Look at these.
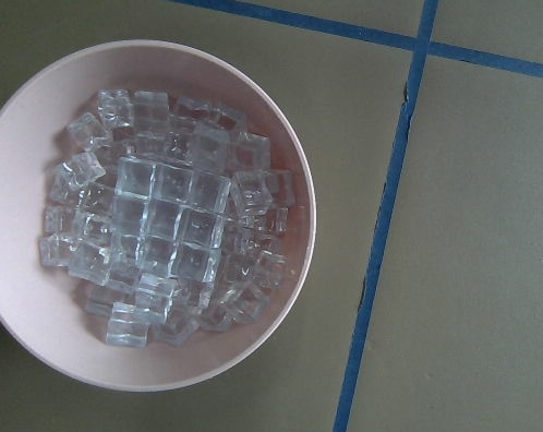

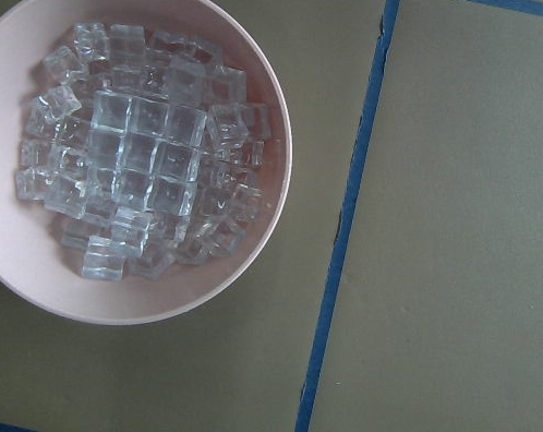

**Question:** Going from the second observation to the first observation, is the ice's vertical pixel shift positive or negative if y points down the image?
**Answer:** positive

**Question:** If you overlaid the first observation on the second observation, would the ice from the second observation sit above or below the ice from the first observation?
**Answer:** above

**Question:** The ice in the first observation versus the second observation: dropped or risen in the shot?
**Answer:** dropped

